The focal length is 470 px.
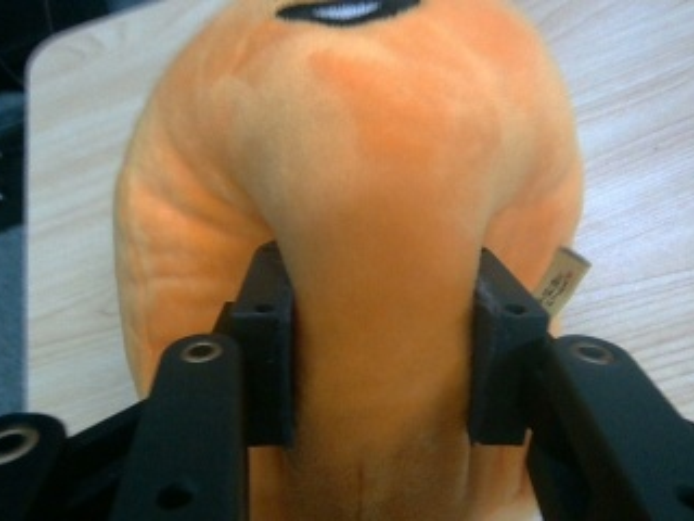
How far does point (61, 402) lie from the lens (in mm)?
175

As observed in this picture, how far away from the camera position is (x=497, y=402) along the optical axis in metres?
0.082

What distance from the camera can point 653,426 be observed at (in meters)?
0.059

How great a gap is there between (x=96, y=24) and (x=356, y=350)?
300 mm

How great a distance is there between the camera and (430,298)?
84 mm

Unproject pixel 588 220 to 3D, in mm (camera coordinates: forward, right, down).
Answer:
(181, 91, -15)

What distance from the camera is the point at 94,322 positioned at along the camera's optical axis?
0.189 m

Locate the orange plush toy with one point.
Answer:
[354, 185]

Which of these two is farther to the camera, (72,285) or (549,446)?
(72,285)

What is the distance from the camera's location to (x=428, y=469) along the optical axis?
90 mm

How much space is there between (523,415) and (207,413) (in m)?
0.053

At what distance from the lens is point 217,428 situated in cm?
5.7

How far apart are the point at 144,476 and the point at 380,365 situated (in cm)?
4.5

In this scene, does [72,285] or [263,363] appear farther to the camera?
[72,285]

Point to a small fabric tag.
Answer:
(560, 278)

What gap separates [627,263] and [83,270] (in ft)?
0.716

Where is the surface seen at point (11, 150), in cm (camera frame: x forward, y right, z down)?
(114.1, -84.6, -27.6)

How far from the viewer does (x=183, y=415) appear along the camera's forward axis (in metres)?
0.059

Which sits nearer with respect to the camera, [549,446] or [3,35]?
[549,446]
